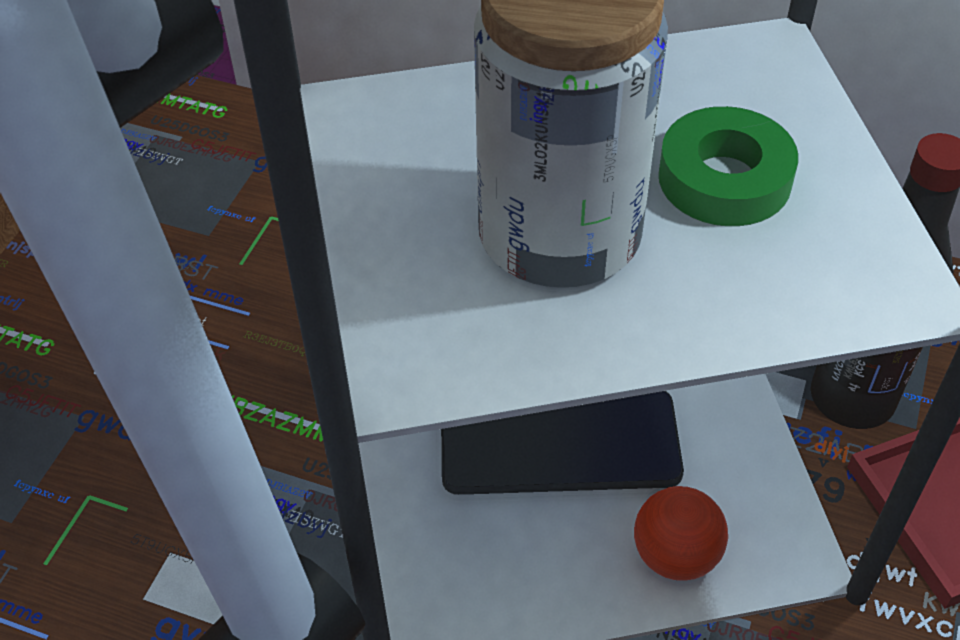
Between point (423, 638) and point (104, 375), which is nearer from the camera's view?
point (104, 375)

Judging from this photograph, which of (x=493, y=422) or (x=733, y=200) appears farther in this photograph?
(x=493, y=422)

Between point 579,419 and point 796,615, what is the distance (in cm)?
18.9

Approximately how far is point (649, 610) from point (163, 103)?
61.5cm

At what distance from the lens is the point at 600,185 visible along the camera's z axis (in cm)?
52.8

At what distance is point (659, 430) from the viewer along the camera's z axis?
833 millimetres

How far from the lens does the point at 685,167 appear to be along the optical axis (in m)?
0.607

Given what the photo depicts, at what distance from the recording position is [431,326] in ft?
1.872

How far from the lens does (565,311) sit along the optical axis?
57.5 centimetres

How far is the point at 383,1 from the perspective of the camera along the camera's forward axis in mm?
1150

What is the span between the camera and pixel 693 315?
1.878 ft

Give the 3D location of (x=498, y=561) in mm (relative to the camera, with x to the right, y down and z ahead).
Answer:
(12, 153, 782)

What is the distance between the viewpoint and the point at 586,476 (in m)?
0.811

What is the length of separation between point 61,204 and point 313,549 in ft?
1.534

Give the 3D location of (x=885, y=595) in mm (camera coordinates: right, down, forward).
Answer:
(253, 172, 769)

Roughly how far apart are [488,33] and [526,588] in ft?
1.297

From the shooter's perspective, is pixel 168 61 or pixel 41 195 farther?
pixel 168 61
